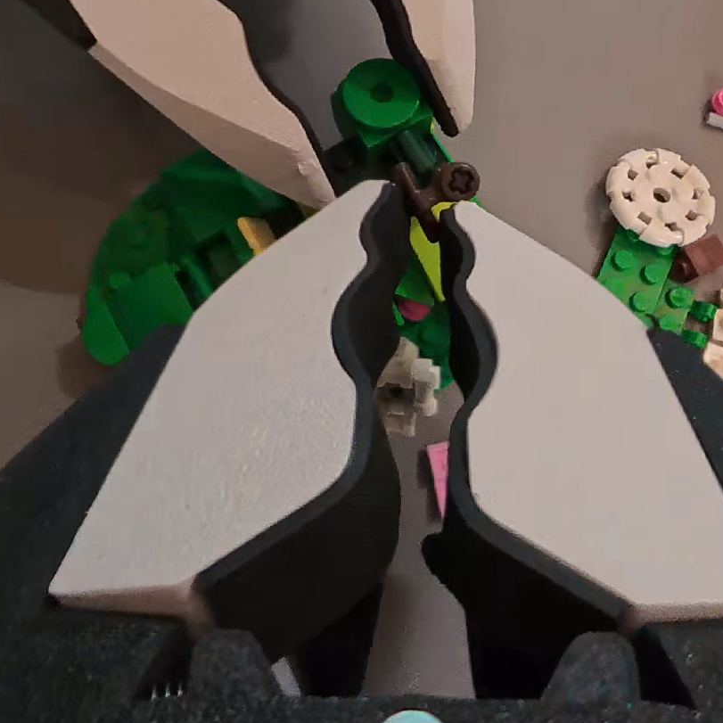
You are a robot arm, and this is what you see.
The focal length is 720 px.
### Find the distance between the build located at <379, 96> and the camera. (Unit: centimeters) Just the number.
14.1

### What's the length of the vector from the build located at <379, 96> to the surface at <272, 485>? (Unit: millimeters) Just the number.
94

